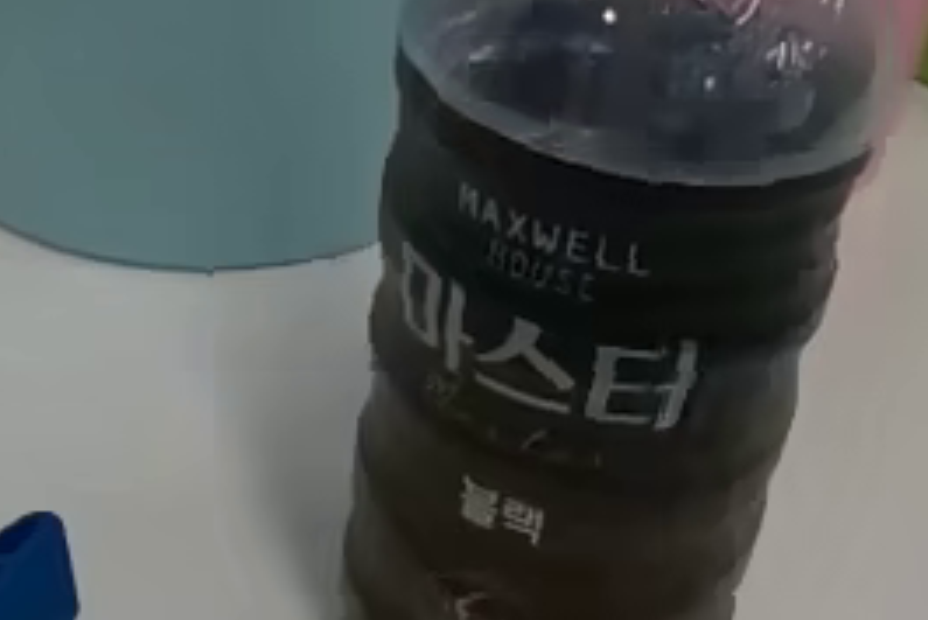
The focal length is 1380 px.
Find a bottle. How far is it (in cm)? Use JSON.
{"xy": [632, 127], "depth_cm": 16.7}
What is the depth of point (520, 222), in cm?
17.5
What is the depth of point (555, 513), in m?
0.195
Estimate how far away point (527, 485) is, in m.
0.194
